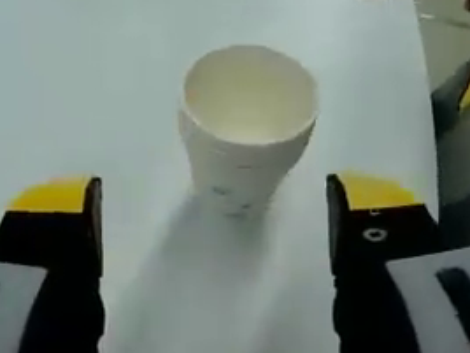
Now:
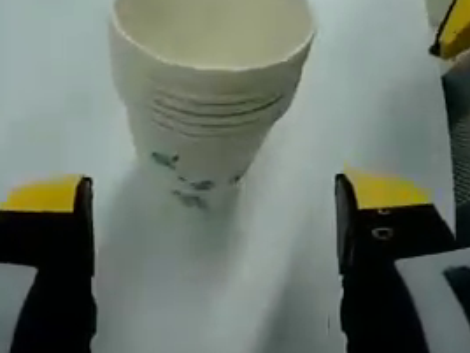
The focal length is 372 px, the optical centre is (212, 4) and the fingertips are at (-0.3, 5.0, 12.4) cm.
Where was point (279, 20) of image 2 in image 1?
[294, 91]
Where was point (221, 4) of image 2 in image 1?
[251, 81]
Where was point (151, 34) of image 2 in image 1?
[206, 110]
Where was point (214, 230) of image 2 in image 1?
[248, 243]
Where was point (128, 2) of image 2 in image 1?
[188, 93]
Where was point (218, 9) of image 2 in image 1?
[249, 85]
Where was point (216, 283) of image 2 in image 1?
[245, 290]
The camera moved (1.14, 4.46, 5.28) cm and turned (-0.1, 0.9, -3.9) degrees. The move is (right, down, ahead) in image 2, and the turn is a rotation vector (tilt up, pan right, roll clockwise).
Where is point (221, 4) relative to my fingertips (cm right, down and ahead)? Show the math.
In image 1: (251, 81)
Lens distortion: small
With the camera's turn undone = (251, 81) rotated by (0.1, -0.9, 3.9) degrees = (240, 82)
Disparity in y = 82 − 4 = 78 px
Pixels from centre = 82 − 4 = 78 px
Depth = (focal length × move down − pixels from centre × move ahead) ÷ disparity = (372 × 4.46 − 78 × 5.28) ÷ 78 = (1659.12 − 411.84) ÷ 78 = 1247.28 ÷ 78 = 16.0 cm
Right of the camera = (x − centre x) × depth ÷ focal length = (221 − 212) × 16.0 ÷ 372 = 0.4 cm
Down from the camera = (y − centre y) × depth ÷ focal length = (4 − 4) × 16.0 ÷ 372 = 0.0 cm
From the fingertips = (right, down, depth) − fingertips = (0.4, 0.0, 16.0) − (-0.3, 5.0, 12.4) = (0.7, -5.0, 3.6) cm
Between the fingers? no
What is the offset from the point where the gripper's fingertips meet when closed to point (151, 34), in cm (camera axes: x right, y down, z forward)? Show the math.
In image 1: (206, 110)
Lens distortion: small
With the camera's turn undone = (206, 110) rotated by (0.1, -0.9, 3.9) degrees = (193, 109)
Disparity in y = 109 − 34 = 75 px
Pixels from centre = 109 − 4 = 105 px
Depth = (focal length × move down − pixels from centre × move ahead) ÷ disparity = (372 × 4.46 − 105 × 5.28) ÷ 75 = (1659.12 − 554.4) ÷ 75 = 1104.72 ÷ 75 = 14.7 cm
Right of the camera = (x − centre x) × depth ÷ focal length = (151 − 212) × 14.7 ÷ 372 = -2.4 cm
Down from the camera = (y − centre y) × depth ÷ focal length = (34 − 4) × 14.7 ÷ 372 = 1.2 cm
From the fingertips = (right, down, depth) − fingertips = (-2.4, 1.2, 14.7) − (-0.3, 5.0, 12.4) = (-2.1, -3.8, 2.3) cm
Between the fingers? no
